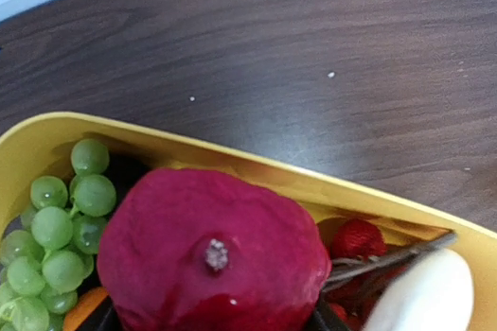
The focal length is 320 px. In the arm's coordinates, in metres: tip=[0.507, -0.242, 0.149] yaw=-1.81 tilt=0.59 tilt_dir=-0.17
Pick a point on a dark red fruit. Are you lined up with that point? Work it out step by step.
Dark red fruit: at (213, 265)
Going straight down, the gripper lands at: (212, 309)
Offset right in the picture ≈ 0.002 m
Offset up in the picture ≈ 0.023 m
Picture right, in the arm's axes = (cos(yaw), sin(yaw)) = (cos(-1.81), sin(-1.81)) = (-0.237, -0.972)
Picture up, in the arm's axes = (-sin(yaw), cos(yaw)) = (0.972, -0.237)
Move = offset right × picture right + offset up × picture up = 0.002 × (-0.237, -0.972) + 0.023 × (0.972, -0.237) = (0.022, -0.007) m
New position = tip + move = (0.507, -0.242) + (0.022, -0.007) = (0.529, -0.249) m
Length of the move = √(0.022² + (-0.007)²) = 0.023 m
Lined up (within 0.02 m)? 0.023 ≥ 0.02, so no
